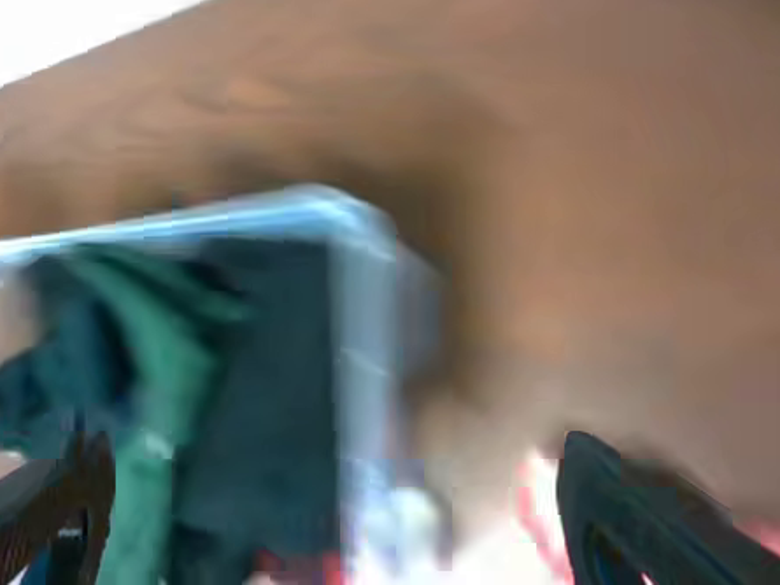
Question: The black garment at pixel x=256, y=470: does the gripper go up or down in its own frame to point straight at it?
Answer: Down.

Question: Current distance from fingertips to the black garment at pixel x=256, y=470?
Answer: About 0.263 metres.

